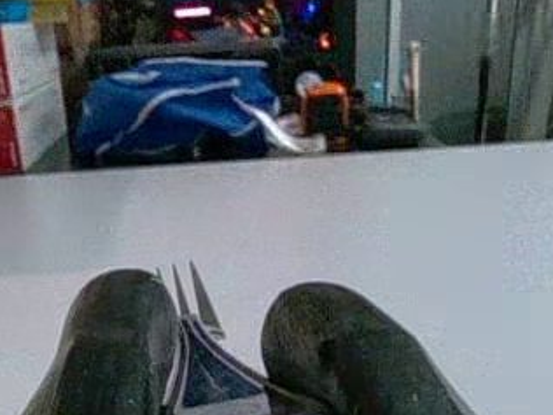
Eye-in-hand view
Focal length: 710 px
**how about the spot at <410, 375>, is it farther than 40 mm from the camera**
Yes

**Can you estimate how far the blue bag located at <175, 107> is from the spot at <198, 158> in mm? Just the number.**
90

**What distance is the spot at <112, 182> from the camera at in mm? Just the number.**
885

